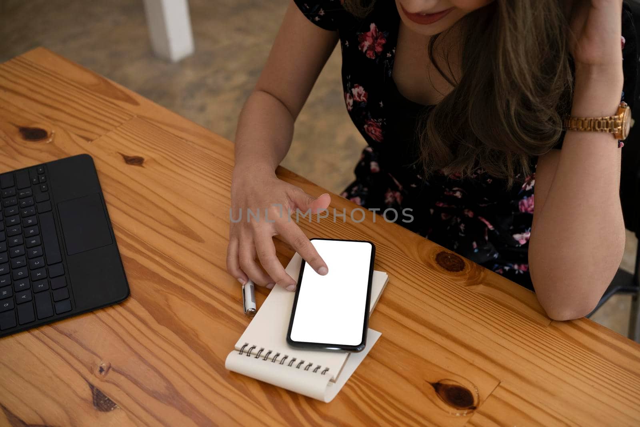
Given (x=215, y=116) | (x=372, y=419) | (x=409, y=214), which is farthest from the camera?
(x=215, y=116)

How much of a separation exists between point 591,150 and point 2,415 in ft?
2.44

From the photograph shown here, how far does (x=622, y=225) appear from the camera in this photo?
0.75 metres

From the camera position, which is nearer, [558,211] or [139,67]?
[558,211]

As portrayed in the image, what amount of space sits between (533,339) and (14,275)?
65 centimetres

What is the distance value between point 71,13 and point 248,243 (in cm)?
235

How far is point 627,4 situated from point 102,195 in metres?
0.82

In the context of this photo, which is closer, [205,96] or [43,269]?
[43,269]

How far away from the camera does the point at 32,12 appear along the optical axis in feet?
8.61

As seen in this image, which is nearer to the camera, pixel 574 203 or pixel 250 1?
pixel 574 203

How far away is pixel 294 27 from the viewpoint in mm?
967

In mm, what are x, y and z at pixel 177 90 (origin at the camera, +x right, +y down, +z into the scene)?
(-558, -483, 2281)

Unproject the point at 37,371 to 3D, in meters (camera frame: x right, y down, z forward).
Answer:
(-0.32, 0.18, 0.66)

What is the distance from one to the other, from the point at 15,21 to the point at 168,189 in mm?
2198

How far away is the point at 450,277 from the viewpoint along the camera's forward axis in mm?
751

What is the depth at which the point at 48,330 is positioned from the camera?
70cm

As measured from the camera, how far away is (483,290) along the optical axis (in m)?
0.74

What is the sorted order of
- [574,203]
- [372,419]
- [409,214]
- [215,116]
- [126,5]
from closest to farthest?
[372,419] → [574,203] → [409,214] → [215,116] → [126,5]

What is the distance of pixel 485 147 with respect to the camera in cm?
81

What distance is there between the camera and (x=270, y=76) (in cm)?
100

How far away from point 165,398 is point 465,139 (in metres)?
0.52

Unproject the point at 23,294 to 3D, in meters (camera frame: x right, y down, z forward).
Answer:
(-0.37, 0.10, 0.72)

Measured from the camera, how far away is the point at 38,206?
83 centimetres
